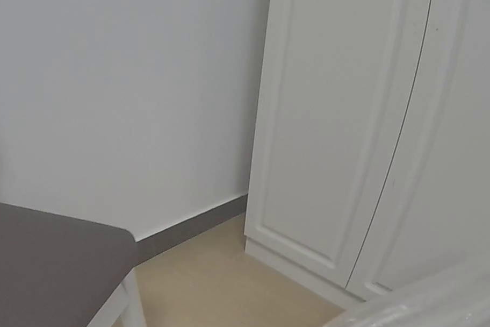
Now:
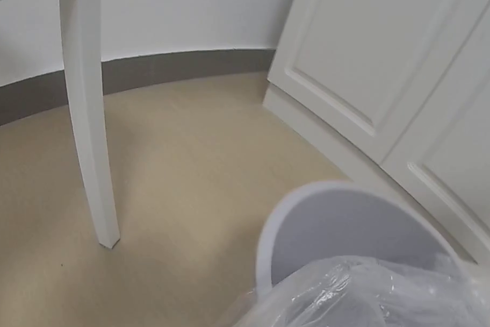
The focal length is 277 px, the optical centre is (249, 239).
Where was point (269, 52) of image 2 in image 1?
[241, 198]
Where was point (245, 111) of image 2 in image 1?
[233, 261]
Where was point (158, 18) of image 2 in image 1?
[150, 207]
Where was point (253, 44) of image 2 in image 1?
[227, 197]
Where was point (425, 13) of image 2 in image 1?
[348, 172]
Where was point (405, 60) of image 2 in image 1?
[343, 210]
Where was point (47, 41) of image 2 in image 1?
hidden
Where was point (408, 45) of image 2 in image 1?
[342, 199]
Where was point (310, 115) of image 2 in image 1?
[284, 257]
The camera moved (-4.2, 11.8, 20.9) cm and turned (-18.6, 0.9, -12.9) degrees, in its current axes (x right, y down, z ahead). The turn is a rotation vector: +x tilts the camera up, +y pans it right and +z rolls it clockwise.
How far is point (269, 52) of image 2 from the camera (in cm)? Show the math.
Match in image 1: (241, 198)
Lens distortion: too large to triangulate
Estimated depth: about 91.5 cm
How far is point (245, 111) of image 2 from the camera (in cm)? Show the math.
Match in image 1: (233, 261)
Lens distortion: too large to triangulate
Estimated depth: about 75.4 cm
